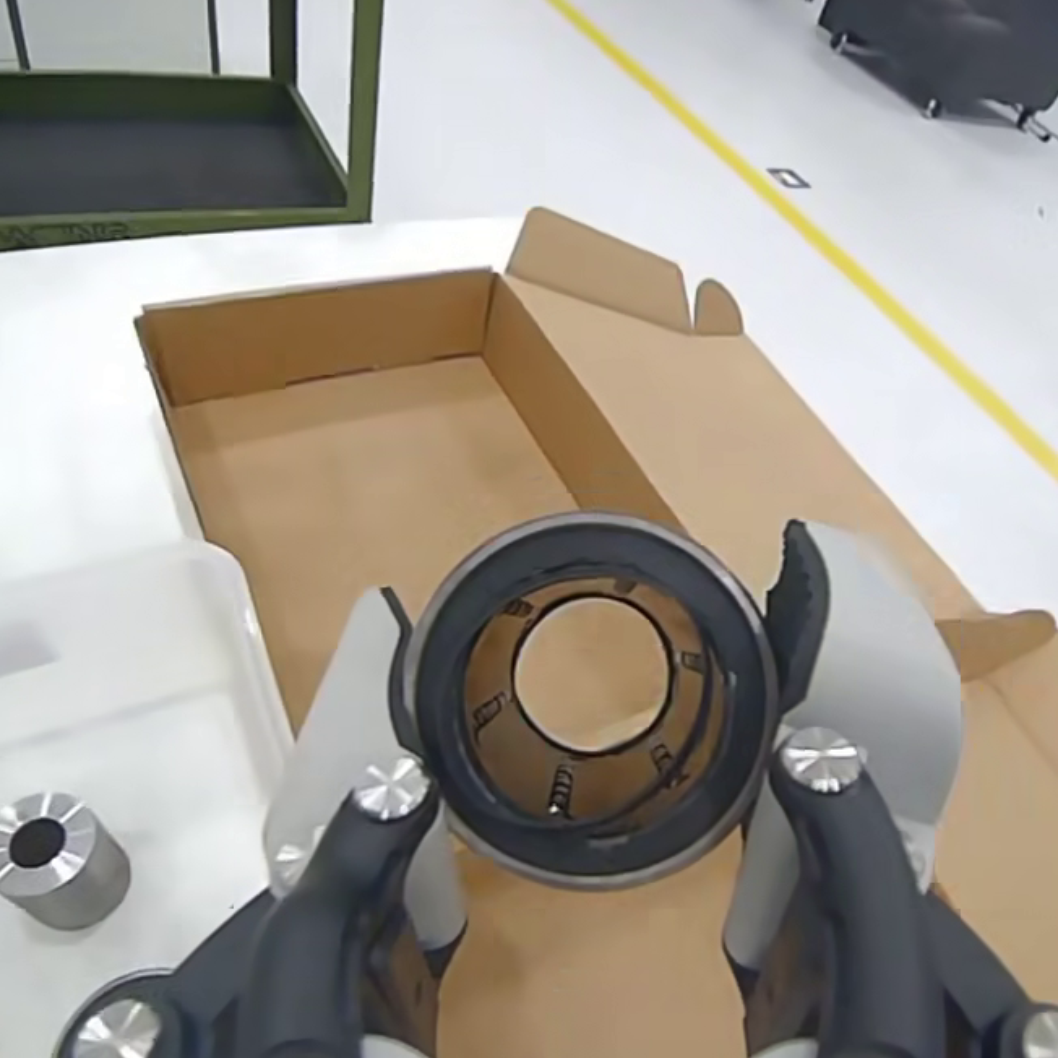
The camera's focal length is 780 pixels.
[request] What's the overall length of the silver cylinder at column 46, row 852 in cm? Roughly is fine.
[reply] 6 centimetres
